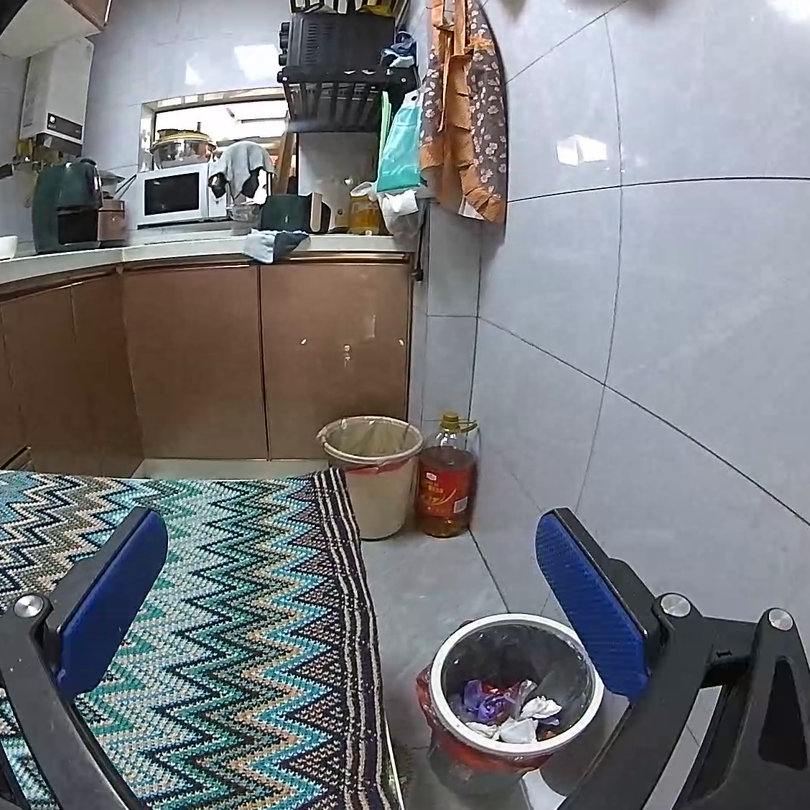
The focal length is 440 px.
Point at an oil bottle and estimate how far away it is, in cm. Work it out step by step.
Pixel: (449, 464)
Edges: (419, 473), (476, 476)
Apparent span = √((476 − 419)² + (476 − 473)²) = 57 px
Real span ≈ 15.7 cm
Distance from the camera = focal length × real span / apparent span = 440 × 15.7 / 57 = 121.2 cm
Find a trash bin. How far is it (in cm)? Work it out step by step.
Pixel: (385, 438)
Edges: (361, 417), (405, 519)
Apparent span = √((405 − 361)² + (519 − 417)²) = 111 px
Real span ≈ 32.3 cm
Distance from the camera = focal length × real span / apparent span = 440 × 32.3 / 111 = 128.0 cm
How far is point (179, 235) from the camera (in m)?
1.689
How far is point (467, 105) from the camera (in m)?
0.881
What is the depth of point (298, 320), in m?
1.300
